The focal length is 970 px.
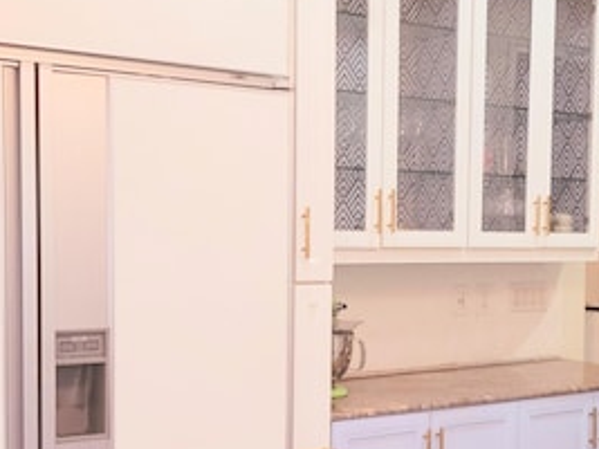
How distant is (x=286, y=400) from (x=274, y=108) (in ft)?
2.61

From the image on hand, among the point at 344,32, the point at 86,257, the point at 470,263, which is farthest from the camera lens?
the point at 470,263

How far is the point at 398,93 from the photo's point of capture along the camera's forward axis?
3.32 meters

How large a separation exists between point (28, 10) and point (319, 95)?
800 millimetres

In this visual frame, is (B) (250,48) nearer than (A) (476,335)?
Yes

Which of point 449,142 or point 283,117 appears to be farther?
point 449,142

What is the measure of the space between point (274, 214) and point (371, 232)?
651mm

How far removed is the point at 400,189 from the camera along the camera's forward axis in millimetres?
3326

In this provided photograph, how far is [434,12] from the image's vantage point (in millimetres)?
3393

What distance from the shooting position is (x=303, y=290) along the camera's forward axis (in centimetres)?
271

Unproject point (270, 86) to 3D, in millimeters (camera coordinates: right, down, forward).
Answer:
(-74, -368, 2667)

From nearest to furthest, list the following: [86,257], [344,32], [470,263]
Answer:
1. [86,257]
2. [344,32]
3. [470,263]

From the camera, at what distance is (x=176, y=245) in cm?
252

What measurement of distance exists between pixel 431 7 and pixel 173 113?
125cm

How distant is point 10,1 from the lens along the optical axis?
2.33 meters

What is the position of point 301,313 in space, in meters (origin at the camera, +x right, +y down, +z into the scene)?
(0.01, 0.25, 2.70)

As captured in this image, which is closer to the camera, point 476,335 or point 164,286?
point 164,286

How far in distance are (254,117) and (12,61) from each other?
622 mm

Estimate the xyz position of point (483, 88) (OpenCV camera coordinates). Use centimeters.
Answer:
(66, -48, 347)

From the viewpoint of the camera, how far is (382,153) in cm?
327

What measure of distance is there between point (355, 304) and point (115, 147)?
139 cm

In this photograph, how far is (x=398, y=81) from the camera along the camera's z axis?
10.9 ft

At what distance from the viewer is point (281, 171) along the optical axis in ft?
8.76
